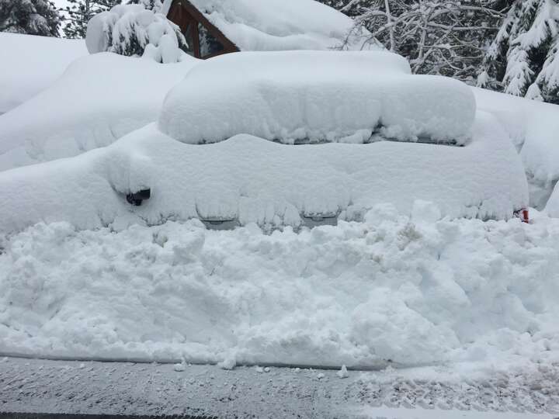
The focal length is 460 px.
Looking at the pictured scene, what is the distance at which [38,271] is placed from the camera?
9.43 feet

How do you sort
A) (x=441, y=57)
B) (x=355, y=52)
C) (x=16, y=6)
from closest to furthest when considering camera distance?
(x=355, y=52), (x=441, y=57), (x=16, y=6)

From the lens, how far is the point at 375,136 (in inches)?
129

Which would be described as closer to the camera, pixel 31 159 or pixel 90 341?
pixel 90 341

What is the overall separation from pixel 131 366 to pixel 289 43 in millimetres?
9673

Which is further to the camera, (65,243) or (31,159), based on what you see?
(31,159)

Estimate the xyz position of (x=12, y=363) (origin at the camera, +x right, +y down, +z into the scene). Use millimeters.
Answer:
(-1496, 865, 2574)

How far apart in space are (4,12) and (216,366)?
2471cm

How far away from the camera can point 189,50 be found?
12.4 m

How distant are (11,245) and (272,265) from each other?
173cm

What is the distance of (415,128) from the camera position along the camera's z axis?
10.6ft

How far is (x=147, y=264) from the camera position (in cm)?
289

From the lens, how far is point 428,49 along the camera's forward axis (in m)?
13.2

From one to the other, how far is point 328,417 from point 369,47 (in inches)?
470

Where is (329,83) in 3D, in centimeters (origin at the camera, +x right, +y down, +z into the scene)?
(36, -90, 328)

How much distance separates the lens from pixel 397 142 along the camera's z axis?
10.6 feet

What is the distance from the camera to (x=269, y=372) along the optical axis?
2480 mm

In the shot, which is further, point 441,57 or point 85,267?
point 441,57

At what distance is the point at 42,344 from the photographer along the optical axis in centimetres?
264

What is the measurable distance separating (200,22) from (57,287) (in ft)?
35.2

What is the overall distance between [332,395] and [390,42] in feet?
39.2

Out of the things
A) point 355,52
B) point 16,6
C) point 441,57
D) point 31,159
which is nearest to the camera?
point 355,52

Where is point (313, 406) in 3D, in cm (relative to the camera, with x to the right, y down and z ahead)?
(16, 94, 218)
